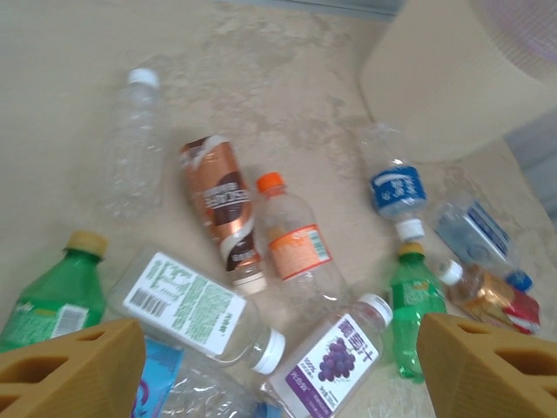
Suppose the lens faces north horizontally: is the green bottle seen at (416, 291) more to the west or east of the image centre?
east
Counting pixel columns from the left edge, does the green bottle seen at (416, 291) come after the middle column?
yes
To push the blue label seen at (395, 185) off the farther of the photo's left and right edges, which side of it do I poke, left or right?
right
